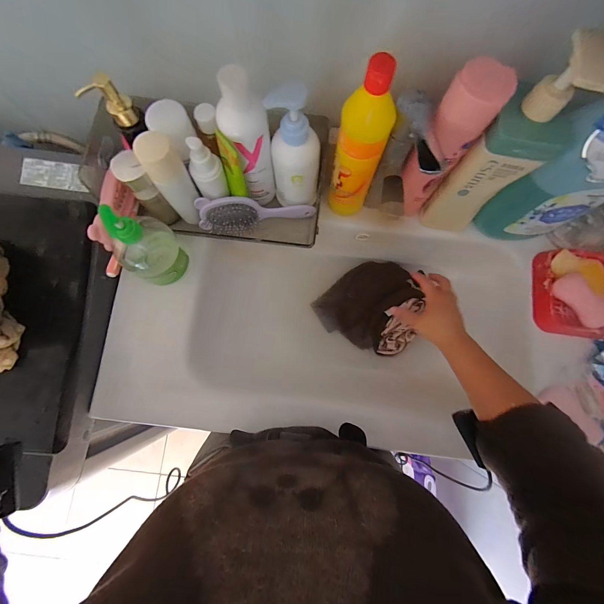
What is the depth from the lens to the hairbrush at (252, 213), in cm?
44.9
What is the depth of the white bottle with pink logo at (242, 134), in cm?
38.6
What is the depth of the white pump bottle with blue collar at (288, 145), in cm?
40.3
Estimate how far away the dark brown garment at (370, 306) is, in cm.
54.1
